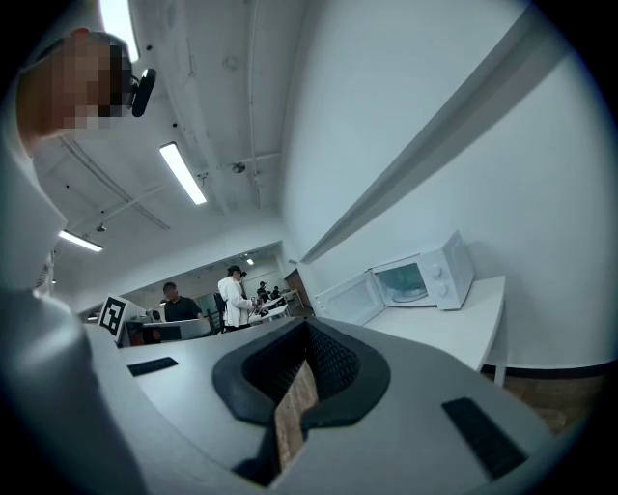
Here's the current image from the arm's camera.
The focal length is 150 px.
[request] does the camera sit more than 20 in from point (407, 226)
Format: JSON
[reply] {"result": true}
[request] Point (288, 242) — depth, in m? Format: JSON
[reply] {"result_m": 3.613}
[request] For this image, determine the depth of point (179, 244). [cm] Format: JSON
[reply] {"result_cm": 285.9}
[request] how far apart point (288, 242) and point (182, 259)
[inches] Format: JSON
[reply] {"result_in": 104.7}
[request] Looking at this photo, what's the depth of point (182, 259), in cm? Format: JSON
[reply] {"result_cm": 281.6}
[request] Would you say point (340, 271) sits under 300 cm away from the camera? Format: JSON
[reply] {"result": true}
